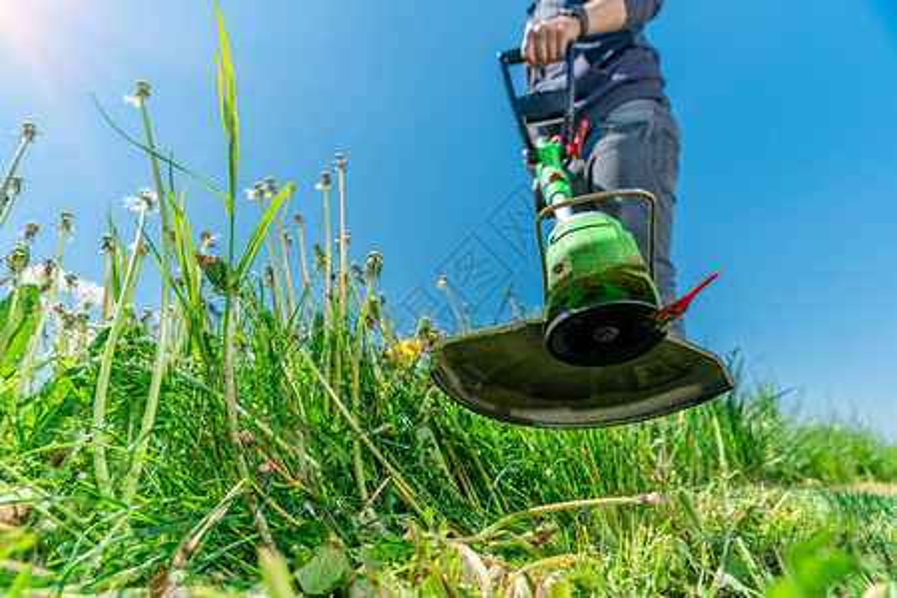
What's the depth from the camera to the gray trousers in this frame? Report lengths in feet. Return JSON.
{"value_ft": 4.5}

